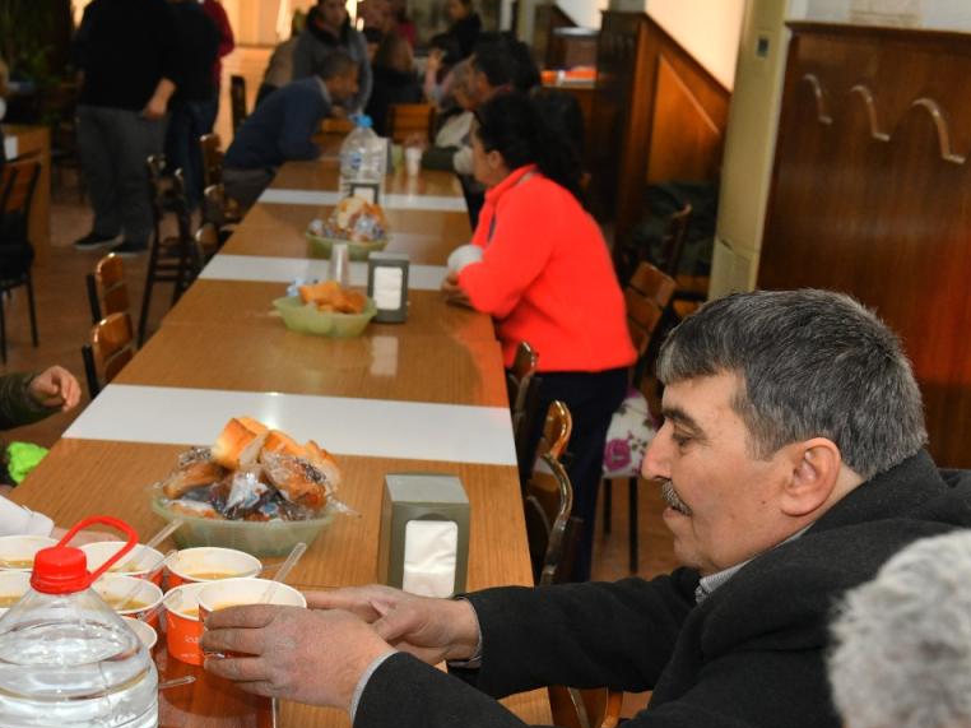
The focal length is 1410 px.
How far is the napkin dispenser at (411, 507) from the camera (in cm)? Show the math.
Edge pixels: (453, 474), (453, 594)
Real size ≈ 15.4 cm
Size in pixels = 594 − 474 = 120 px
Depth = focal length × real size / size in pixels = 1410 × 15.4 / 120 = 180.9 cm
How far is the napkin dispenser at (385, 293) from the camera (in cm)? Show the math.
Edge pixels: (389, 255), (386, 323)
Real size ≈ 17.5 cm
Size in pixels = √((389 − 386)² + (323 − 255)²) = 68 px
Depth = focal length × real size / size in pixels = 1410 × 17.5 / 68 = 362.9 cm
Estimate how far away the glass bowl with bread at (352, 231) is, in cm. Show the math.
Edge pixels: (306, 229), (388, 229)
Real size ≈ 26.6 cm
Size in pixels = 388 − 306 = 82 px
Depth = focal length × real size / size in pixels = 1410 × 26.6 / 82 = 457.4 cm
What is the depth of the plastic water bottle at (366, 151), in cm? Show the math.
Edge pixels: (364, 114), (364, 185)
Real size ≈ 31.0 cm
Size in pixels = 185 − 114 = 71 px
Depth = focal length × real size / size in pixels = 1410 × 31.0 / 71 = 615.6 cm
